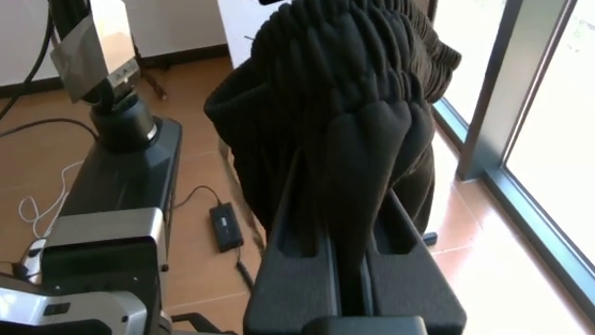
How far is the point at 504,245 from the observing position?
4.010 ft

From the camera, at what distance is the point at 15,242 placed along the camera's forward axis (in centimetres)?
160.3

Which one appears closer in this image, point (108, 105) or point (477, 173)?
point (108, 105)

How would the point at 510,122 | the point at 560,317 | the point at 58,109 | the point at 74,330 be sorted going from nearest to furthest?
the point at 74,330 < the point at 560,317 < the point at 510,122 < the point at 58,109

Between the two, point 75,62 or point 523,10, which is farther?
point 523,10

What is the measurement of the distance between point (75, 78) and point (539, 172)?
1520mm

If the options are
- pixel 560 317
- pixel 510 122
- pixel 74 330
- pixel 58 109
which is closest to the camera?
pixel 74 330

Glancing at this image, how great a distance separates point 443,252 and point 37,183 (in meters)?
2.059

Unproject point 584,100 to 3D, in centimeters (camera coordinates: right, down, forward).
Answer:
(92.5, -21.7, 107.5)

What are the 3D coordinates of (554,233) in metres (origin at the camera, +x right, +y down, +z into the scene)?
(0.910, 0.235, 1.189)

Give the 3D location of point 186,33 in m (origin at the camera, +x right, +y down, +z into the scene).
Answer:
(-0.853, -1.033, 2.665)

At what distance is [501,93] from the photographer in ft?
4.158

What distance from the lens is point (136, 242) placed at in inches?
18.35

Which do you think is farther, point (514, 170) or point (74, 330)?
point (514, 170)

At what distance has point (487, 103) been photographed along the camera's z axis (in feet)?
4.265

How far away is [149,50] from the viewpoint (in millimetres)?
2691

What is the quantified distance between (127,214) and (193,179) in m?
1.317

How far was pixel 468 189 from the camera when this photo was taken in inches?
55.96

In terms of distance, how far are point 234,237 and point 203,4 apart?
75.40 inches

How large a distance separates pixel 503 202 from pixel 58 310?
1448 millimetres

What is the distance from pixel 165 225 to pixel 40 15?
2.615 meters

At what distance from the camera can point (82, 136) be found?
2.184 metres

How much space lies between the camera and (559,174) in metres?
1.238
